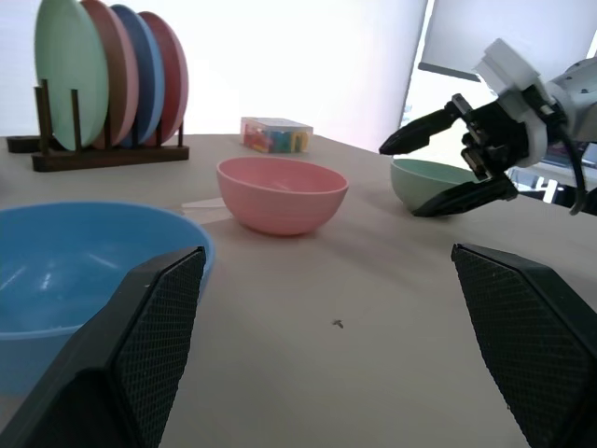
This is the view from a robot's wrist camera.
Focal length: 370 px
The estimated depth of point (386, 277) from the camera is 31.1 centimetres.
The distance from point (50, 58) to point (77, 78) is 6.1 centimetres.
Point (366, 276) appears at a camera distance of 30.8 centimetres.
distance from point (386, 277) to point (366, 327) is roughly 7.6 centimetres
Depth comparison of point (366, 327) and point (80, 155): the farther is point (80, 155).
By my estimate, point (50, 58) is 47.7 centimetres from the camera.
Along the camera's viewing axis, point (77, 78) is 46.0 centimetres out.
